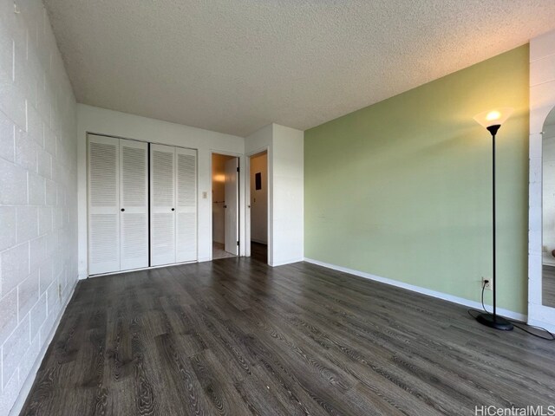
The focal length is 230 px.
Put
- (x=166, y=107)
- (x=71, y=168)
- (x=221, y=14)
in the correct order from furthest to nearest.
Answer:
1. (x=166, y=107)
2. (x=71, y=168)
3. (x=221, y=14)

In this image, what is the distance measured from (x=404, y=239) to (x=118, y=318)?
325 cm

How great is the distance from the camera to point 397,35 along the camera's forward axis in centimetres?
195

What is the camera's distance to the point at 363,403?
4.00ft

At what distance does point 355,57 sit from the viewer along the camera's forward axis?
2230mm

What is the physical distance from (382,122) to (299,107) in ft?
3.88

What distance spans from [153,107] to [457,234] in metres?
4.18

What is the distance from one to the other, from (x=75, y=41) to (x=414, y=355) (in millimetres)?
3711

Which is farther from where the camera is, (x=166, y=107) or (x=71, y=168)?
(x=166, y=107)

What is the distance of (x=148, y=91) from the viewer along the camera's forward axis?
283 centimetres

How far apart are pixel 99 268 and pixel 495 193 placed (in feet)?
16.2

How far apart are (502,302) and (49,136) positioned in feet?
13.9

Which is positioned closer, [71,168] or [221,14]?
[221,14]

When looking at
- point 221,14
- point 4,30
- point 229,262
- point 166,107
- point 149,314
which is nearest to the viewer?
point 4,30

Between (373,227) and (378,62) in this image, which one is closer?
(378,62)

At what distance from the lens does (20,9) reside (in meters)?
1.26

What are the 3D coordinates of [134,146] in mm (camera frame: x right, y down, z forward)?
(-2244, -975, 3584)

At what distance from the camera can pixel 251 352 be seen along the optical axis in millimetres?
1635

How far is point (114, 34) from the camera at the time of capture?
1.92m

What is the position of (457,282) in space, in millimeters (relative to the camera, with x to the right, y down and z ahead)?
(1940, 799, 2457)

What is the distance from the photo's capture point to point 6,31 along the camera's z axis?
1107 mm

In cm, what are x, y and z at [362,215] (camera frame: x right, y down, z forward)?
(126, 11, 337)

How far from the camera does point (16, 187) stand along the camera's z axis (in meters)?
1.20
